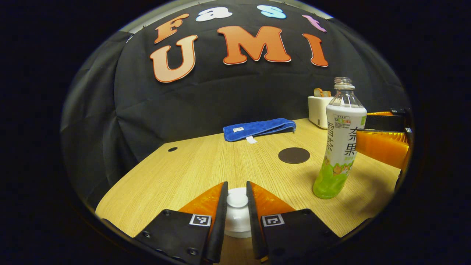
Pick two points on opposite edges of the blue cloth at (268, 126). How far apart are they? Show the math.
Real size ≈ 33.7 cm
Edge pixels: (224, 134), (295, 122)
Size in pixels = sqrt((295 - 224)^2 + (134 - 122)^2) = 72 px
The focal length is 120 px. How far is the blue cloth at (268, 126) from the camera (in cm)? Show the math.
Distance from the camera = focal length * real size / size in pixels = 120 * 33.7 / 72 = 56.2 cm
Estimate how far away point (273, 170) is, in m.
0.274
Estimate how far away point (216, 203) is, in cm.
9.4
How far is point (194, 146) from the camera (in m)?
0.544
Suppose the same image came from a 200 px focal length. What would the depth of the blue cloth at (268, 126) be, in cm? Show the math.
Distance from the camera = focal length * real size / size in pixels = 200 * 33.7 / 72 = 93.6 cm
